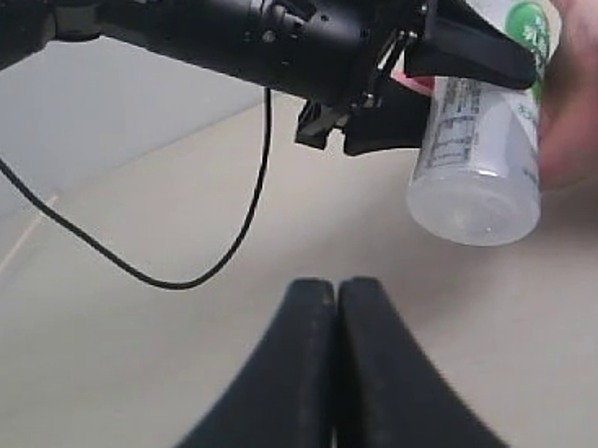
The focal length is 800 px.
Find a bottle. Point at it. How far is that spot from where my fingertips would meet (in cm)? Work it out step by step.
Where the fingertips would meet: pixel (327, 328), depth ≈ 12.0 cm
Bottle: pixel (473, 191), depth ≈ 36.1 cm
Forward = object depth - fingertip depth = 36.1 - 12.0 = 24.1 cm
Right of the fingertips ≈ 6.4 cm
Down from the fingertips ≈ 0.2 cm
Total distance = sqrt(forward^2 + right^2 + down^2) = sqrt(24.1^2 + 6.4^2 + 0.2^2) = 24.9 cm
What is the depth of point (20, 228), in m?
1.087
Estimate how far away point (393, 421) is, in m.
0.079
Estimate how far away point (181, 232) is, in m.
0.766
